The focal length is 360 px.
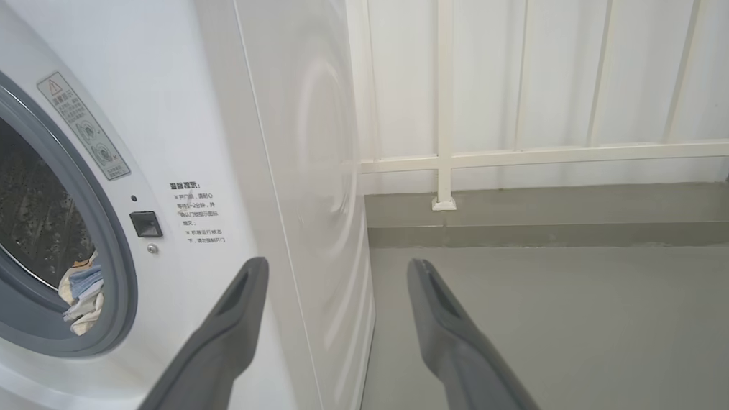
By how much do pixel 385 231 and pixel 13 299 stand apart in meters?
0.90

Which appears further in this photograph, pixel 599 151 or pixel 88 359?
pixel 599 151

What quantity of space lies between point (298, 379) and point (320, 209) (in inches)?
7.03

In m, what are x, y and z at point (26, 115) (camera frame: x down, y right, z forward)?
(-0.070, -0.256, 0.245)

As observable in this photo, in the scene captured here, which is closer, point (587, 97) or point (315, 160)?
point (315, 160)

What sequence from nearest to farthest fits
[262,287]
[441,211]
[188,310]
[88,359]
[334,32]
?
[262,287]
[188,310]
[88,359]
[334,32]
[441,211]

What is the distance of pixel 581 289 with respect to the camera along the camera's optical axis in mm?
859

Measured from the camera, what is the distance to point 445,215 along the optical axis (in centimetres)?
115.9

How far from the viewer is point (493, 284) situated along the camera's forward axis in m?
0.92

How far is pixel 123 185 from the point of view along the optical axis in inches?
9.95

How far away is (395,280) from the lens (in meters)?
0.97

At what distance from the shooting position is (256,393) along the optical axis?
29.5cm

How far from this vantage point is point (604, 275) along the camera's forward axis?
2.943 feet

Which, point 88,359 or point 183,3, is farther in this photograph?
point 88,359

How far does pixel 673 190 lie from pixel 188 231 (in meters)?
1.37

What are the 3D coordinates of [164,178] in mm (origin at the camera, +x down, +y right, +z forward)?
(-18, -131, 223)

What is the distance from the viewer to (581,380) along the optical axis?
0.62 metres

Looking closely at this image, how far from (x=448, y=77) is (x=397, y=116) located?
0.598 ft

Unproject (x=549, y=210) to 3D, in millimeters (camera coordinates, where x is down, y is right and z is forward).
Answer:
(20, 545, 1102)

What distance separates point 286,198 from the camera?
0.29 metres

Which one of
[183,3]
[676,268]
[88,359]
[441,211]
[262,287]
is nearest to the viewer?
[262,287]

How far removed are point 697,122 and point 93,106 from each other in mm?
1362

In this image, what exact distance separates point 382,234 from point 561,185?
608 millimetres
